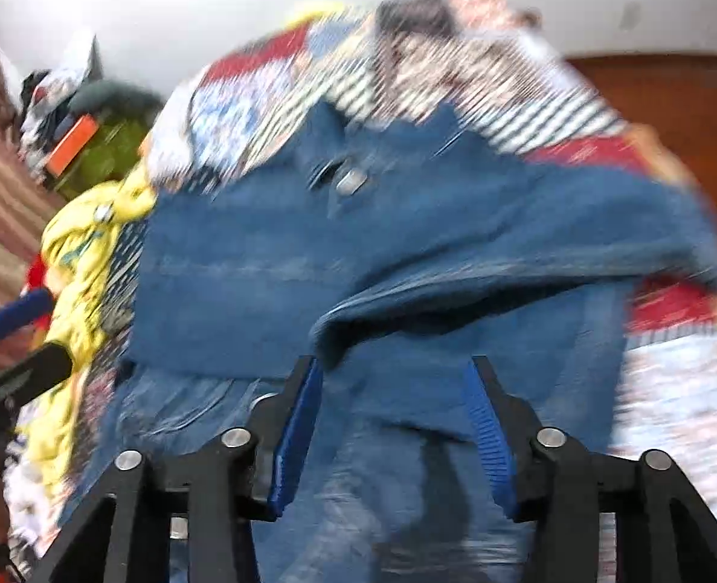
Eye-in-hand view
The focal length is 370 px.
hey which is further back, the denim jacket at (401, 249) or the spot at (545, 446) the denim jacket at (401, 249)
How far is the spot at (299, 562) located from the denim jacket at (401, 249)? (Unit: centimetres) approx. 22.9 cm
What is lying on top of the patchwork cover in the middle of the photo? Blue denim clothing
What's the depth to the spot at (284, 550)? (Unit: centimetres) approx. 15.2 cm
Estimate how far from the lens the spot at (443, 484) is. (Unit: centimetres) approx. 17.1 cm
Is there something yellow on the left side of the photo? Yes, a yellow cloth
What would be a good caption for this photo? Black robot grippers reach toward blue denim clothing spread over a patchwork cover.
